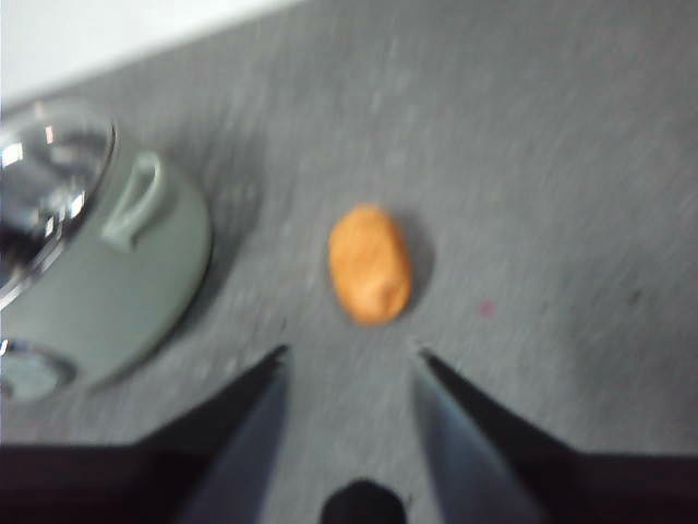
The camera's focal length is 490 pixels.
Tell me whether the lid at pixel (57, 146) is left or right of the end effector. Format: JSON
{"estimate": "left"}
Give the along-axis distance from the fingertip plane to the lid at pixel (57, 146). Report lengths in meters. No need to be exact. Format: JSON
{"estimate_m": 0.34}
